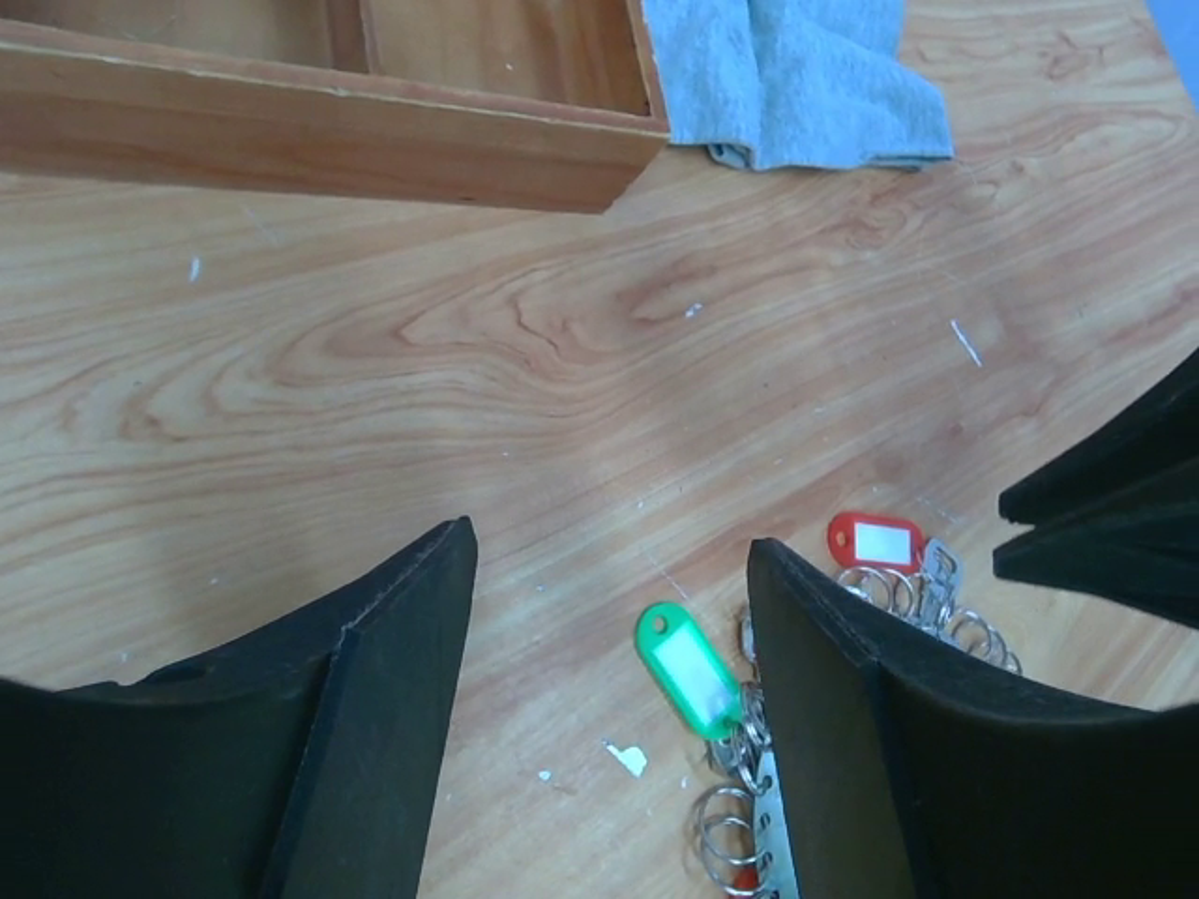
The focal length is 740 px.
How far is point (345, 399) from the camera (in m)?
0.212
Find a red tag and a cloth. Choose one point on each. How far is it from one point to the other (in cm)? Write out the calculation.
Red tag: at (875, 542), depth ≈ 29.1 cm
Cloth: at (772, 83), depth ≈ 30.0 cm
Gap in the image plane ≈ 19.2 cm
Depth gap = 30.0 - 29.1 = 0.9 cm
Total distance = sqrt(gap in the image plane^2 + depth gap^2) = sqrt(19.2^2 + 0.9^2) = 19.2 cm
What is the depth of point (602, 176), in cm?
24.2
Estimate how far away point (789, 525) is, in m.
0.275
